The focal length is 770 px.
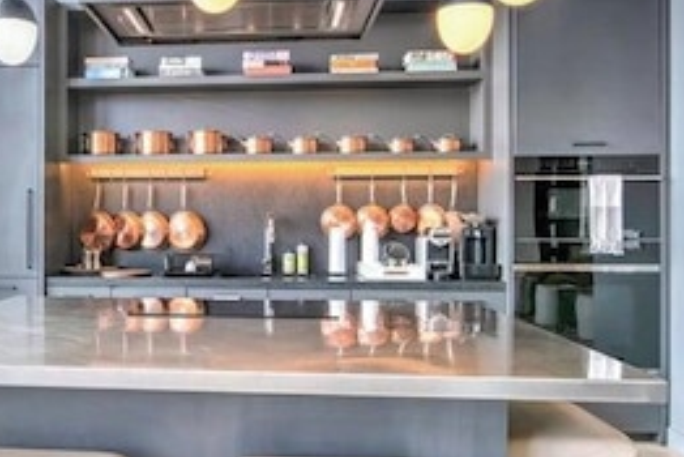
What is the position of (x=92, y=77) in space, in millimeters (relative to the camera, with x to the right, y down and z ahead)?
(-1508, -916, 4415)

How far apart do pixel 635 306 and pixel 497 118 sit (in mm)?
1272

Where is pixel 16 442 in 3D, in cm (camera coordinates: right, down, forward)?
(-89, 59, 198)

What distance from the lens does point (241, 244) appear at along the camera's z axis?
4.85 m

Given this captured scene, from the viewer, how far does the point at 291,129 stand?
4.84m

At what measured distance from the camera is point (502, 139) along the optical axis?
14.8 feet

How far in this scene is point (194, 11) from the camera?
2.79m

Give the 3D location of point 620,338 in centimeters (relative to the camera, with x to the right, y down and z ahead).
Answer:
(147, 60, 463)

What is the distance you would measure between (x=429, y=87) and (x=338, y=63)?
0.66 meters

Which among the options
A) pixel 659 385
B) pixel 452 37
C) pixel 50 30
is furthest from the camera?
pixel 50 30

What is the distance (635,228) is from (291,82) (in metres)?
2.05

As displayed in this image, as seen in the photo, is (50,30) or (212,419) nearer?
(212,419)

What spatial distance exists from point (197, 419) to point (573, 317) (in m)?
2.99

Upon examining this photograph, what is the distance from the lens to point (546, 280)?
4.54 m

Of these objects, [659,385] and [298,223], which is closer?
[659,385]

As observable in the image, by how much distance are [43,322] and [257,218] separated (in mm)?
2650

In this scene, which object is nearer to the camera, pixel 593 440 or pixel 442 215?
pixel 593 440

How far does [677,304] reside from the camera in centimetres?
454

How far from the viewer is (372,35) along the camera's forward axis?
16.1 ft

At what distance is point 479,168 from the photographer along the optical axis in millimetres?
4913

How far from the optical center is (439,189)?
16.2 feet

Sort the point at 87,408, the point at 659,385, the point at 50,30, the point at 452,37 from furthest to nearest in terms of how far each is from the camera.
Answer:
1. the point at 50,30
2. the point at 452,37
3. the point at 87,408
4. the point at 659,385

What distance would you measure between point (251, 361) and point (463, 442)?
67cm
